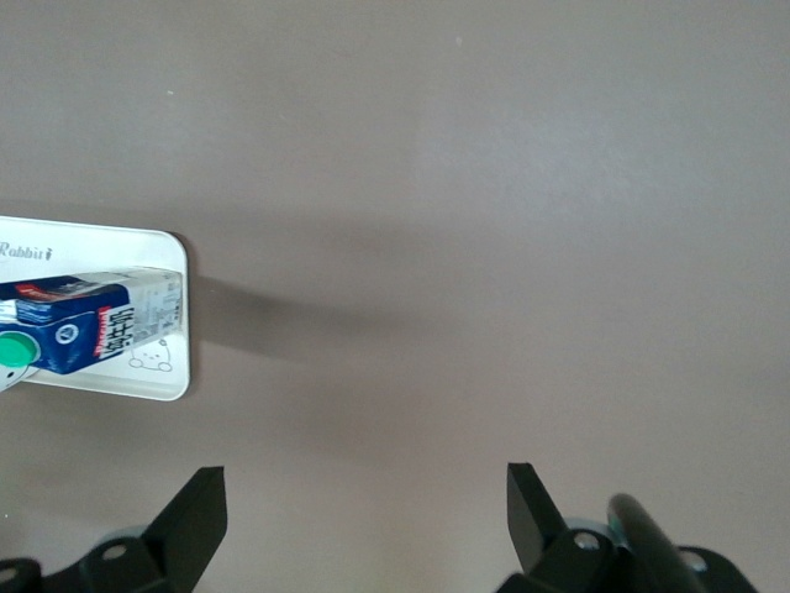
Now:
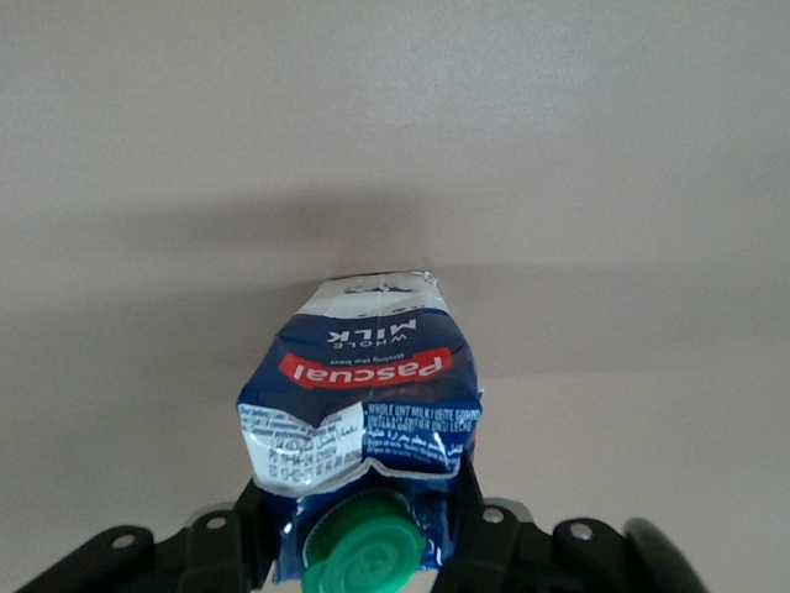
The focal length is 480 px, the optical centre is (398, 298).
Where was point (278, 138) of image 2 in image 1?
[519, 262]
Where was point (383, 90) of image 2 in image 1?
[582, 250]
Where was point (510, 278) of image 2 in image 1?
[628, 364]
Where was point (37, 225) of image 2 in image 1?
[375, 278]
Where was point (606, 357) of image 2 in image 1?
[677, 424]
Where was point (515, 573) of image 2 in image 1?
on the gripper
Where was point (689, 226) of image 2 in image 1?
[743, 358]
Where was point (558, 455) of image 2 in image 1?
[633, 479]
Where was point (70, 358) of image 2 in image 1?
[364, 351]
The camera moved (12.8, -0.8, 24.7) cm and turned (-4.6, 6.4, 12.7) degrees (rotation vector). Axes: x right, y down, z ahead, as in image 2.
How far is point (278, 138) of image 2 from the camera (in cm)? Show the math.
In image 1: (519, 262)
Lens distortion: small
Without the rotation = (519, 262) rotated by (4.6, -6.4, -12.7) degrees = (450, 205)
Disparity in x = 450 − 278 = 172 px
Pixels from centre = 450 − 398 = 52 px
Depth = (focal length × move right − pixels from centre × move ahead) / disparity = (480 × 12.8 − 52 × 24.7) / 172 = (6144 − 1284.4) / 172 = 4859.6 / 172 = 28.3 cm
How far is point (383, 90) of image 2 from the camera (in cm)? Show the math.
In image 1: (582, 250)
Lens distortion: small
Without the rotation = (582, 250) rotated by (4.6, -6.4, -12.7) degrees = (507, 180)
Disparity in x = 507 − 383 = 124 px
Pixels from centre = 507 − 398 = 109 px
Depth = (focal length × move right − pixels from centre × move ahead) / disparity = (480 × 12.8 − 109 × 24.7) / 124 = (6144 − 2692.3) / 124 = 3451.7 / 124 = 27.8 cm
